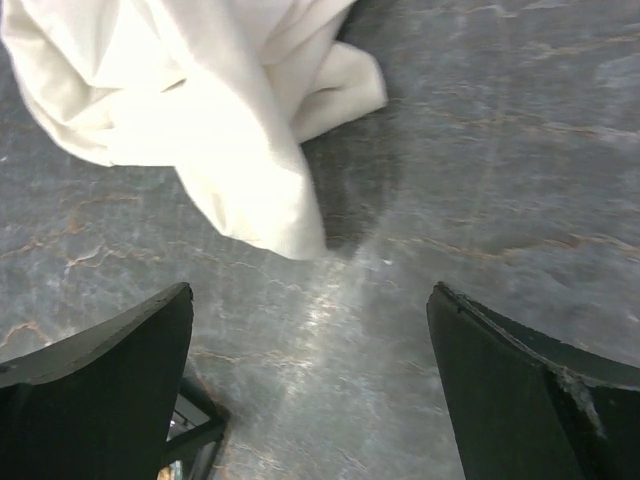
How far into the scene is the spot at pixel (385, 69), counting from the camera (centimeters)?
About 22.4 centimeters from the camera.
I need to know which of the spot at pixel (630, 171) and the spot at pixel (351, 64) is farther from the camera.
That's the spot at pixel (351, 64).
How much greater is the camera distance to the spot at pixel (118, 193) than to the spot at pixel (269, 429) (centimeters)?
It's 5.6 centimeters deeper.
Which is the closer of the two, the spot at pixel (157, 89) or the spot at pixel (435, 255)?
The spot at pixel (435, 255) is nearer the lens.
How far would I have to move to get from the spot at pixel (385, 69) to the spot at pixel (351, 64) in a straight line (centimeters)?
1.8 centimeters or so.
